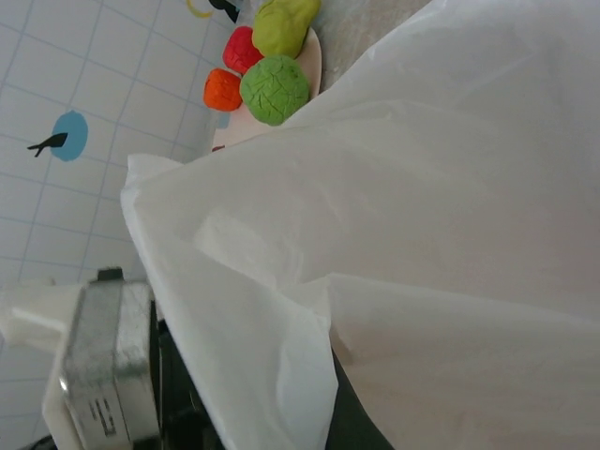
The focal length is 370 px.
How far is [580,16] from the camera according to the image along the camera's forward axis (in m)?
0.197

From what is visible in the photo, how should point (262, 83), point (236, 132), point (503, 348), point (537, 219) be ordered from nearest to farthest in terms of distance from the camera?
1. point (503, 348)
2. point (537, 219)
3. point (262, 83)
4. point (236, 132)

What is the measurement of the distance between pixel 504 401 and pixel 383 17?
1.087 ft

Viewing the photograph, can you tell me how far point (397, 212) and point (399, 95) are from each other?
0.264 feet

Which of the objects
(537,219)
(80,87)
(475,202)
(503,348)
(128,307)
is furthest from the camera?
(80,87)

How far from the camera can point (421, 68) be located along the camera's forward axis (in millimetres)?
241

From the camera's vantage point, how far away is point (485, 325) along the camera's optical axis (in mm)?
189

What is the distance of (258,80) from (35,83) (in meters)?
0.433

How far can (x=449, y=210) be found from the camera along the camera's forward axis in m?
0.231

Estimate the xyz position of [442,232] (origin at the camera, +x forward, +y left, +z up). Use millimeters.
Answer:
(228, -86, -4)

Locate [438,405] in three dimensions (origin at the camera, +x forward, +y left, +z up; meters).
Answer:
(0.191, -0.071, -0.095)

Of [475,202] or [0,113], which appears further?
[0,113]

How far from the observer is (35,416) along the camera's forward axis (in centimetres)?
67.7

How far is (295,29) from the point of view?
41.2cm

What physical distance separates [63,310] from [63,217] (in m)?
0.617

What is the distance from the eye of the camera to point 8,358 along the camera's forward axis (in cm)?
63.4

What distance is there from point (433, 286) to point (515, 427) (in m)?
0.078

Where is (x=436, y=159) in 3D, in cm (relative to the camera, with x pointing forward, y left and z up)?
(24.0, -8.7, 4.3)

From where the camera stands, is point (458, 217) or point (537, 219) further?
point (458, 217)

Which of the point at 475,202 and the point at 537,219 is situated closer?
the point at 537,219

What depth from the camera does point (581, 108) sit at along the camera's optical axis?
193 millimetres

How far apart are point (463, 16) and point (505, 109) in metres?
0.065

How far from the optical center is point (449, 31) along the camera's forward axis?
23.2 centimetres
